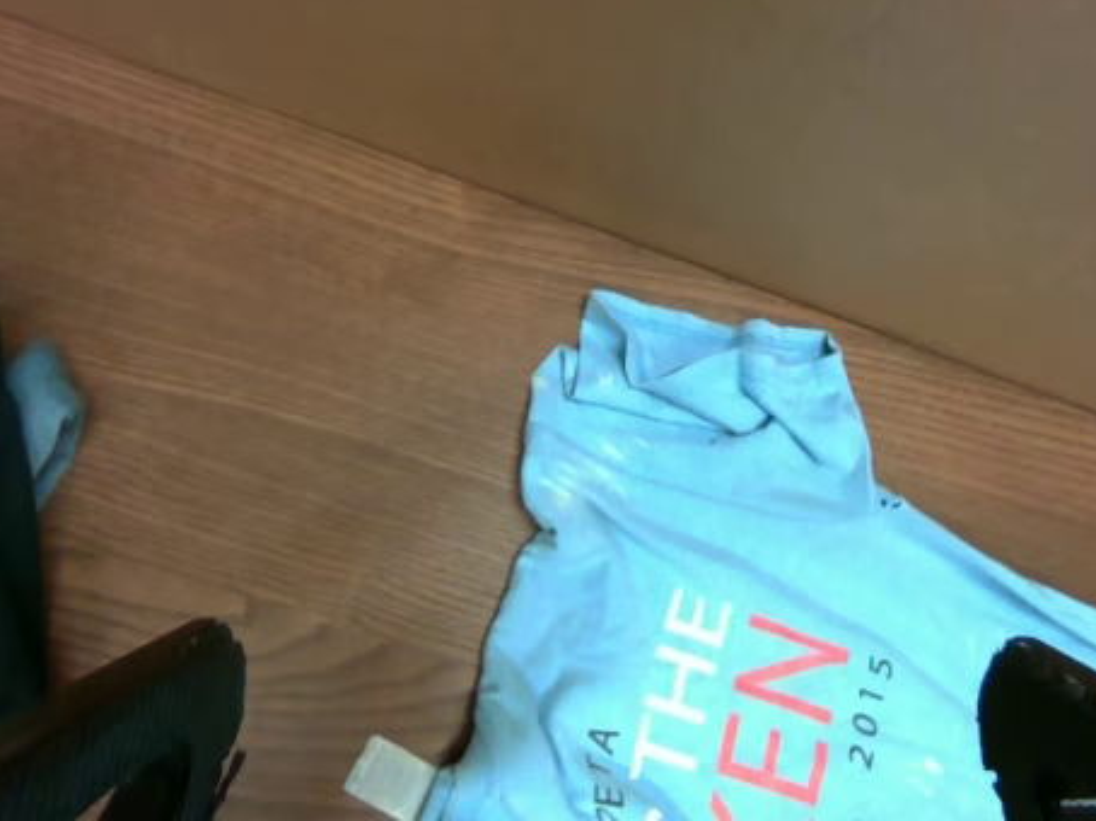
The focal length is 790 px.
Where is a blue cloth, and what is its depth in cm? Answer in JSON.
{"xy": [49, 402], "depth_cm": 33.5}
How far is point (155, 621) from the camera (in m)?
0.360
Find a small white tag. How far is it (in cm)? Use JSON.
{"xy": [392, 773], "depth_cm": 36.3}
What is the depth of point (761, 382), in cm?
44.7
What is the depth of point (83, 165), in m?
0.416
